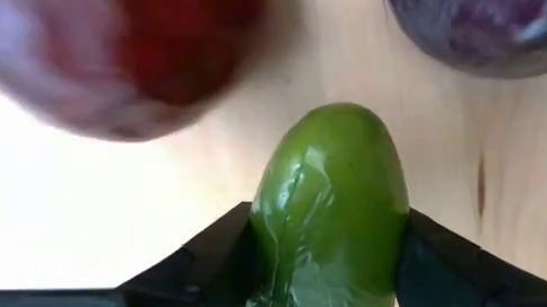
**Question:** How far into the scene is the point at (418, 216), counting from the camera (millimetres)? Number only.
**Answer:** 90

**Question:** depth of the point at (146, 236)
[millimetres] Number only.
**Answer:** 171

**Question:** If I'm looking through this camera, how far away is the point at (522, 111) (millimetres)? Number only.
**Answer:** 124

